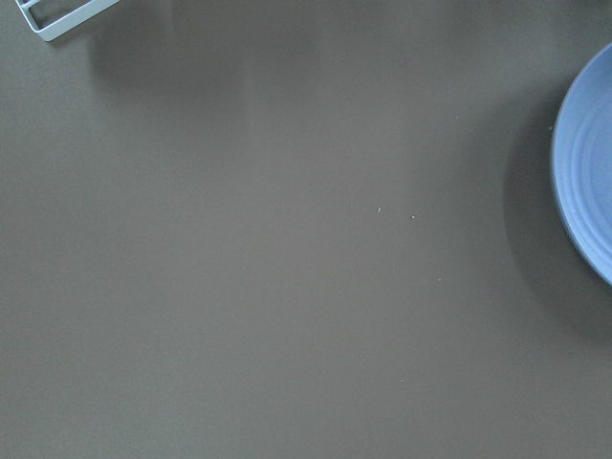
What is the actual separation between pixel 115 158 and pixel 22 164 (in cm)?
7.2

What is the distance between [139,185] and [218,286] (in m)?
0.10

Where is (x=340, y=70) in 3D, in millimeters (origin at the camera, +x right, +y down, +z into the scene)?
(28, -127, 351)

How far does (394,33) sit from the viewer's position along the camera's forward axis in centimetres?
35.3

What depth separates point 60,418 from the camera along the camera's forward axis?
33.3cm

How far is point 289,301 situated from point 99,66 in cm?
23.7

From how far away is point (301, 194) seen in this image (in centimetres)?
34.4

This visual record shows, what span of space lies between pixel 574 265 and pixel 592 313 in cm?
3.9

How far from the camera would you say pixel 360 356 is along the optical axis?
337 millimetres

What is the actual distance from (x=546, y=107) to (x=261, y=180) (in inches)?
9.17

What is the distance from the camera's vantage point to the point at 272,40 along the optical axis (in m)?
0.35

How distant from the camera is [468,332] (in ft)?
1.11

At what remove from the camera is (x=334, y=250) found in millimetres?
342

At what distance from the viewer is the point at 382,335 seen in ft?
1.11

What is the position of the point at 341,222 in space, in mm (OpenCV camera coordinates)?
(28, -7, 343)

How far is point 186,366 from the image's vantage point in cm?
33.6

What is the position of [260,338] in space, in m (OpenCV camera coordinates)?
(-0.035, 0.081, 0.337)

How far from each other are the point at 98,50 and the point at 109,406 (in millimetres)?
276
